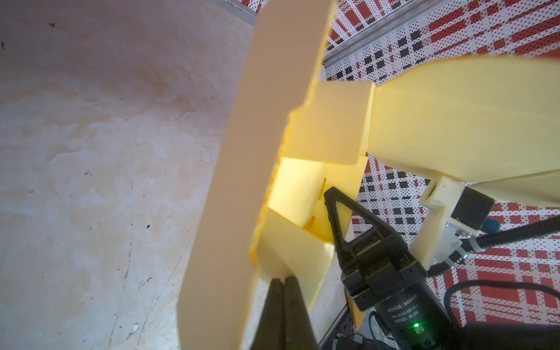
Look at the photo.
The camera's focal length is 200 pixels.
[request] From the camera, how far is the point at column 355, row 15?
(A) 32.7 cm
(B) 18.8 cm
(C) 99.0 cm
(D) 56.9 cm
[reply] (D) 56.9 cm
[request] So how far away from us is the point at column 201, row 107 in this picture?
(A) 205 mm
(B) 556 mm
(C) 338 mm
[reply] (C) 338 mm
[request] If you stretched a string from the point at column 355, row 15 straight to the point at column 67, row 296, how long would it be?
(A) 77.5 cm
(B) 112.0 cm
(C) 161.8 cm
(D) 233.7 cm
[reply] (A) 77.5 cm
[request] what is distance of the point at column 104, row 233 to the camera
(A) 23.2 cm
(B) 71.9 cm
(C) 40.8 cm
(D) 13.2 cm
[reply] (A) 23.2 cm
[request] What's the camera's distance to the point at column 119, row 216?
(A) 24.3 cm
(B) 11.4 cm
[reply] (A) 24.3 cm
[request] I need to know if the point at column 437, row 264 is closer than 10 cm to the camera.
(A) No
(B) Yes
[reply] (A) No
